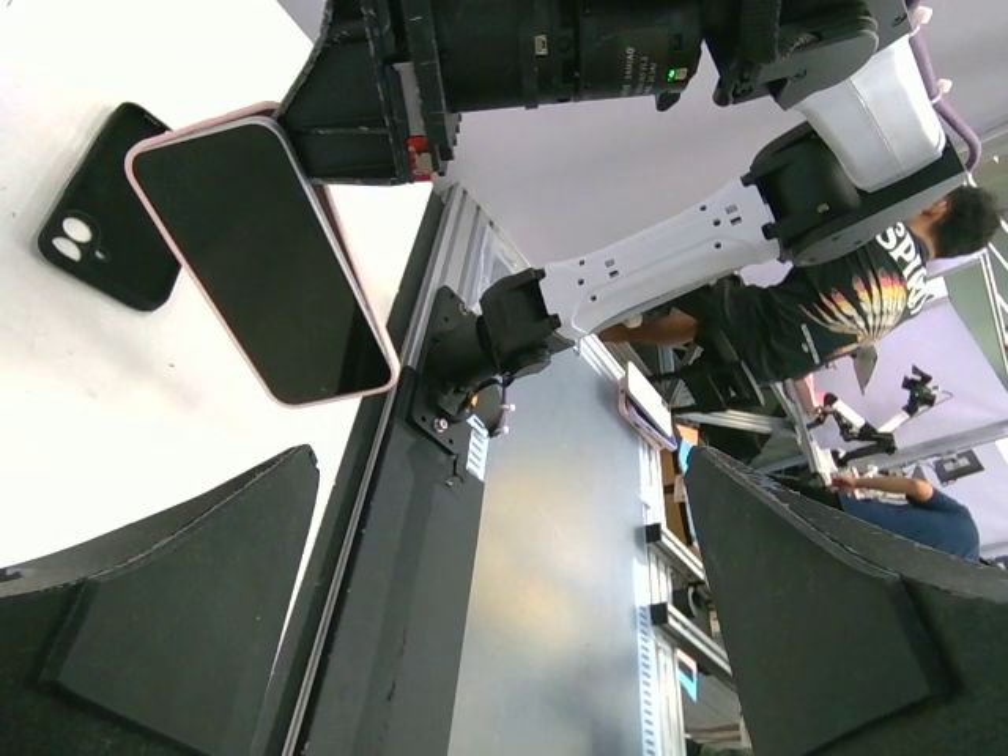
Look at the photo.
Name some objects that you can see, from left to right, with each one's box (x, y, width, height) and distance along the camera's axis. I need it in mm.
- black phone case: [36, 102, 144, 210], 383 mm
- black office chair: [650, 285, 115, 129], 2042 mm

